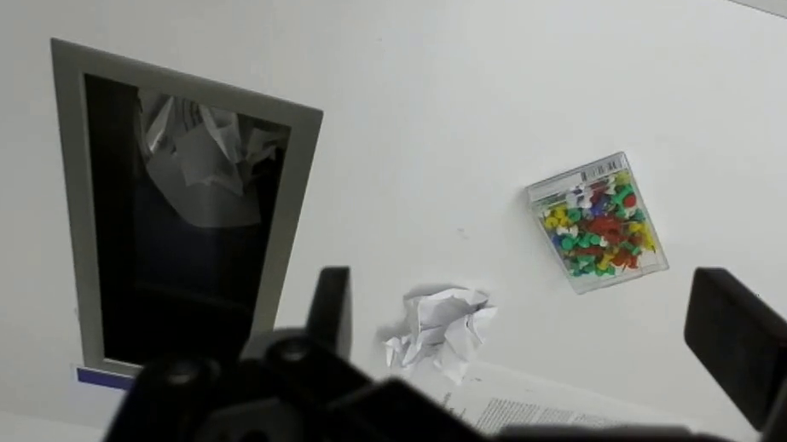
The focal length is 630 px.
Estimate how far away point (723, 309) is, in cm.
14.2
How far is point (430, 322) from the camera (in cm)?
51.5
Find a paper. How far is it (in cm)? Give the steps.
Pixel: (447, 320)
Opposite edges: (405, 317), (477, 349)
Size in the image = sqrt((477 - 405)^2 + (349 - 317)^2) = 79 px
Real size: about 6.4 cm
Distance from the camera = focal length * real size / size in the image = 630 * 6.4 / 79 = 51.0 cm
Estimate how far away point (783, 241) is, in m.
0.443
